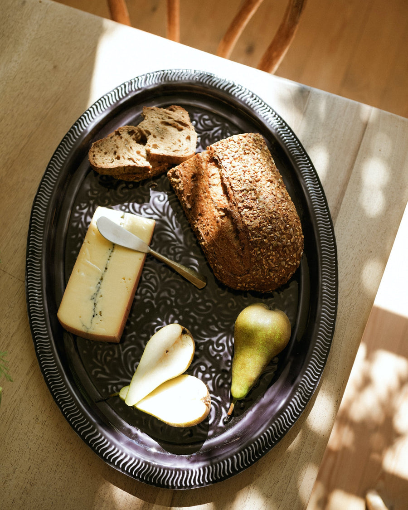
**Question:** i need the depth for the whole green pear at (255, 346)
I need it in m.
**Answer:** 0.550 m or so.

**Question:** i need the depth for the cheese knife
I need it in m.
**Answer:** 0.577 m or so.

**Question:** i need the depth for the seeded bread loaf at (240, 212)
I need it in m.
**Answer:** 0.551 m or so.

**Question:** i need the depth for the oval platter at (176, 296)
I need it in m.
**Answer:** 0.580 m or so.

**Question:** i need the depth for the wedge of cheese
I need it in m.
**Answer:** 0.573 m or so.

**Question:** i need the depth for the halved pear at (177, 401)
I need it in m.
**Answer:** 0.549 m or so.

